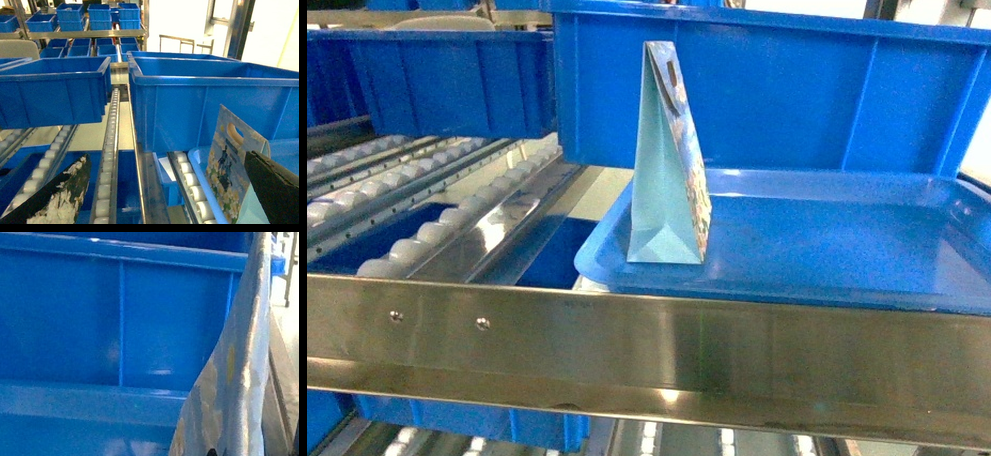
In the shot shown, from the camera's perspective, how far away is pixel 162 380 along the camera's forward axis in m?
0.43

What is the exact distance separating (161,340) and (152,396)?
0.06 metres

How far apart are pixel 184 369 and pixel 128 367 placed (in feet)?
0.18

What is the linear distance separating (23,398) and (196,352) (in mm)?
181

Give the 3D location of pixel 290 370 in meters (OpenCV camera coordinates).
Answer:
(0.167, 0.032, 0.491)

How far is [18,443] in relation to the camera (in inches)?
15.86

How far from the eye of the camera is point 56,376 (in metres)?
0.45

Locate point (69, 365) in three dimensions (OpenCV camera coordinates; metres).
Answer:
(-0.079, 0.022, 0.440)

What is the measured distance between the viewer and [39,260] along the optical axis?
0.40m

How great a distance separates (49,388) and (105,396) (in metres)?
0.06

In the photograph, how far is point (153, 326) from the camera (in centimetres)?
40.8

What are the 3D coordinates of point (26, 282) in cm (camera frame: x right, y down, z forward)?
(-11.0, -5.6, 40.7)

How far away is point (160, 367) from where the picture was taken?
0.42m

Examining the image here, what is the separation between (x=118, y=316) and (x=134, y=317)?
0.63 inches

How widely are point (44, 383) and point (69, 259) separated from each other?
13.4cm

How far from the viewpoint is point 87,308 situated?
1.343ft

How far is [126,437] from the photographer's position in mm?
409

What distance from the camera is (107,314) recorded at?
16.09 inches
